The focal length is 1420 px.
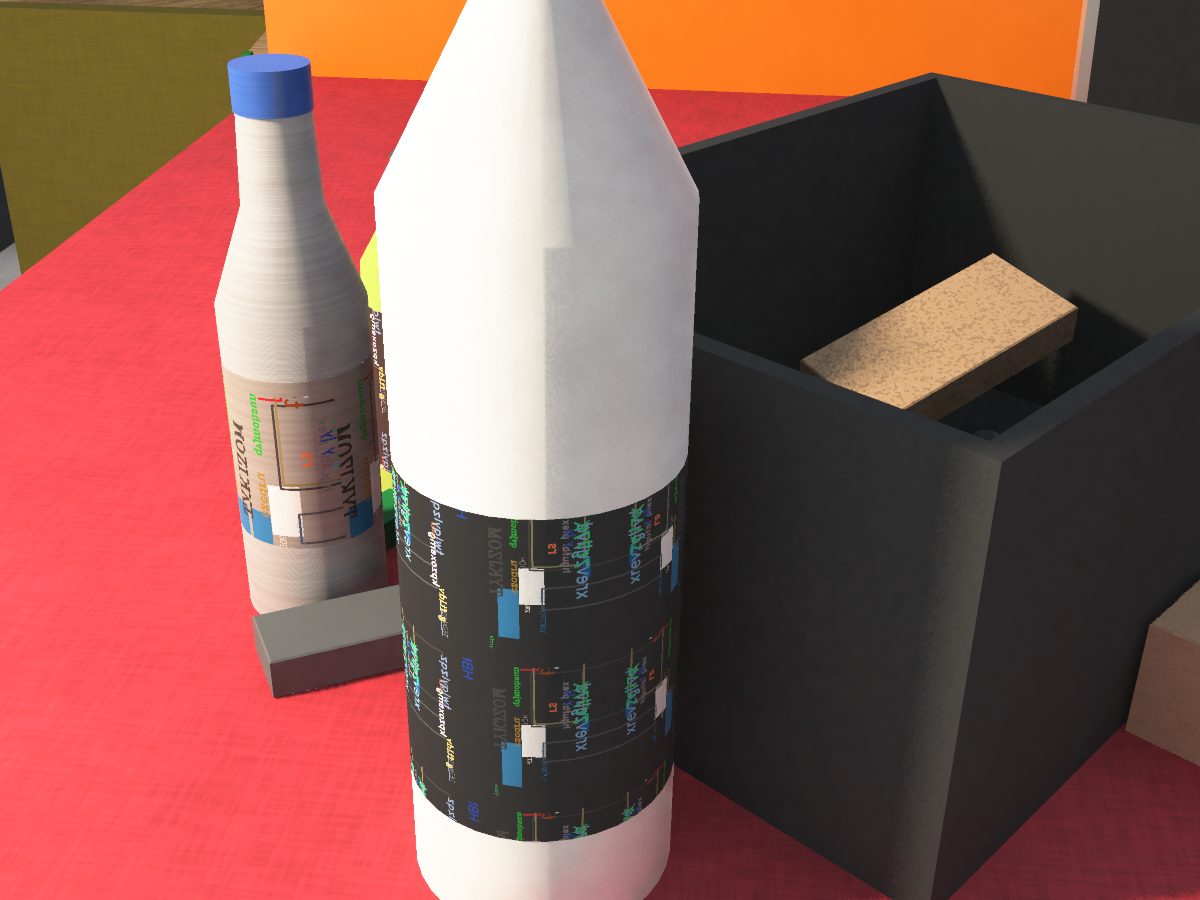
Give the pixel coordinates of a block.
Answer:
(330, 641)

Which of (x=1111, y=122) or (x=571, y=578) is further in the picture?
(x=1111, y=122)

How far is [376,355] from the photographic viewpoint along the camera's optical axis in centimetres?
67.0

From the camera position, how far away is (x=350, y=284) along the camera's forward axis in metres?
0.556

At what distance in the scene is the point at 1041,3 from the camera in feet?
4.482

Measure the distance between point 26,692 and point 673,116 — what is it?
93.5cm

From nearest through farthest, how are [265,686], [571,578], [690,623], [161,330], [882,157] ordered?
[571,578] < [690,623] < [265,686] < [882,157] < [161,330]

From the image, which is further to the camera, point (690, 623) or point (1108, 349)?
point (1108, 349)

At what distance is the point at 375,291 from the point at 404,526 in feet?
0.865

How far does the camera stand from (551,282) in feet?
1.157

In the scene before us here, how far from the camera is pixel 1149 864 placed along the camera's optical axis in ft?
1.600

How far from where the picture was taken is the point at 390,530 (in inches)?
25.90

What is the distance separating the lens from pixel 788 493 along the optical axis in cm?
44.3

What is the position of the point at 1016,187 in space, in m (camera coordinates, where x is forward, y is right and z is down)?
(0.764, 0.224, -0.141)

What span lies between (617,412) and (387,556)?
0.304m

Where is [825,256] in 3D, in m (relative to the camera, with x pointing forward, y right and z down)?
(0.754, 0.119, -0.102)

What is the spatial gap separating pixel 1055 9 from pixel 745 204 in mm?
831

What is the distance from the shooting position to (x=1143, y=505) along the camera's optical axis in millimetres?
484
